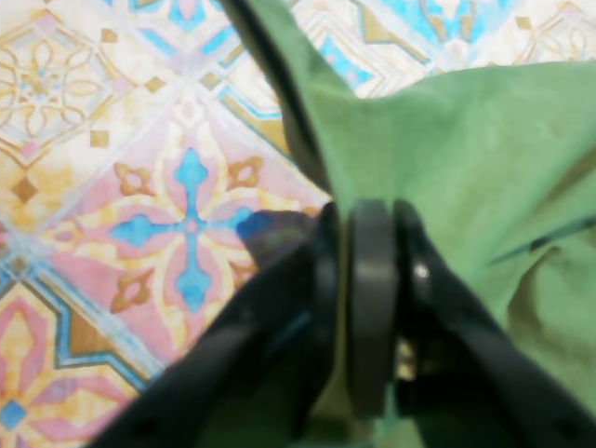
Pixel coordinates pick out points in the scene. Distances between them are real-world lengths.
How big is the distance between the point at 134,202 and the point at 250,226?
4.7 cm

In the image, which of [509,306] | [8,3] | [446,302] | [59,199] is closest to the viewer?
[446,302]

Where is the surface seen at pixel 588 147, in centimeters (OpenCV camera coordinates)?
(11.6, -3.1, 19.1)

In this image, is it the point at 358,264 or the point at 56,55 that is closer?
the point at 358,264

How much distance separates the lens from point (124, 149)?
0.724 feet

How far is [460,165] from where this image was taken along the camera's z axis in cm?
18.7

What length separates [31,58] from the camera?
23.8cm

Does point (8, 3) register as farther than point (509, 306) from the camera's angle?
Yes

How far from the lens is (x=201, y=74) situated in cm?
23.3

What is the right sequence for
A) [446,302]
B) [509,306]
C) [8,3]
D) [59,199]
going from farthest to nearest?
1. [8,3]
2. [59,199]
3. [509,306]
4. [446,302]

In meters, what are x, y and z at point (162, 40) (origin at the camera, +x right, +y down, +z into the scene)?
(-0.058, -0.080, 0.240)

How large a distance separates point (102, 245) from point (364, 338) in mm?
141

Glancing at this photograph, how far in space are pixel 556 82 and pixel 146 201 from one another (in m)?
0.174

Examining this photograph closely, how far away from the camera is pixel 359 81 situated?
23.1 cm

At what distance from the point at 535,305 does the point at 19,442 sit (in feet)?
0.614

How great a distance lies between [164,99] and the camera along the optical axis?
0.750 ft

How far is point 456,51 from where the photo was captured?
9.32 inches

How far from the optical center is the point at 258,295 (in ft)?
0.306

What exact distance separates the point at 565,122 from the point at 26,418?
227 mm

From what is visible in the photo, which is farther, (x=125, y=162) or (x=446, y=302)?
(x=125, y=162)

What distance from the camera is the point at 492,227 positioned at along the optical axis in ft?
0.580

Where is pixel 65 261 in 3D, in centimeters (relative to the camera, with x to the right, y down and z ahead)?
(-8.7, 1.5, 20.5)

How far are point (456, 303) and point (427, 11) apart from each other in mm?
200
